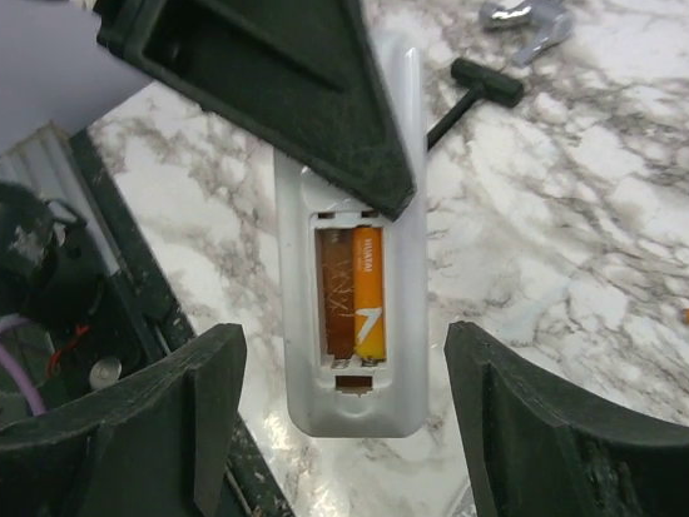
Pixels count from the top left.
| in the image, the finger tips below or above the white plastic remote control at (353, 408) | Above. |
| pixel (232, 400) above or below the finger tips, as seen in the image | Below. |
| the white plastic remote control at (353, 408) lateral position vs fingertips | 0.1 in to the right. |
